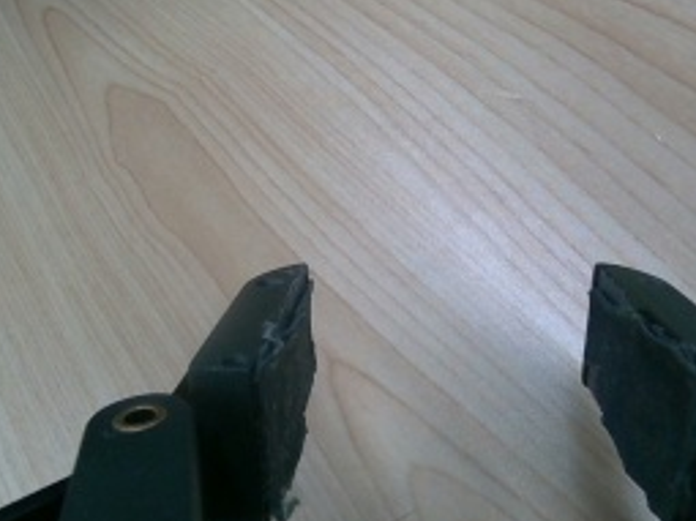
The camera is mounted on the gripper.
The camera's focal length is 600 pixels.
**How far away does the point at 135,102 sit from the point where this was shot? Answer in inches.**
approx. 7.8 inches

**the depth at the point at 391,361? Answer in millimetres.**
approx. 133 millimetres

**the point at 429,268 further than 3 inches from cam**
yes

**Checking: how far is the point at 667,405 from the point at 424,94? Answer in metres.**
approx. 0.117 metres

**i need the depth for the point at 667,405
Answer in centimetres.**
approx. 7.0 centimetres

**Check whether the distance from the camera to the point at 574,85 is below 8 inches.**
yes

